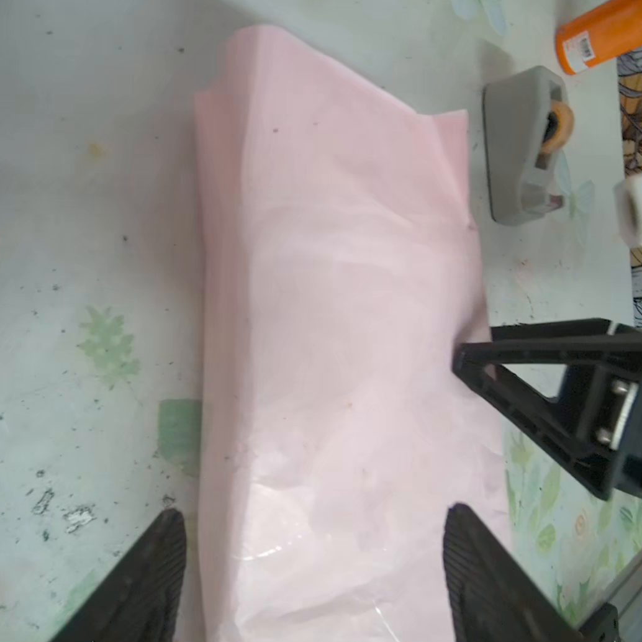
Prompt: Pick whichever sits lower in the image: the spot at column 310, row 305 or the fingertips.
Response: the fingertips

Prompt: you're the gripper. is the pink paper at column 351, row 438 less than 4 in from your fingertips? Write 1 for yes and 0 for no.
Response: 1

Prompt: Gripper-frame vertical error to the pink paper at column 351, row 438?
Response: down 1.5 in

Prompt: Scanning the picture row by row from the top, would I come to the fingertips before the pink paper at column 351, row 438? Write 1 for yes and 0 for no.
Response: 0

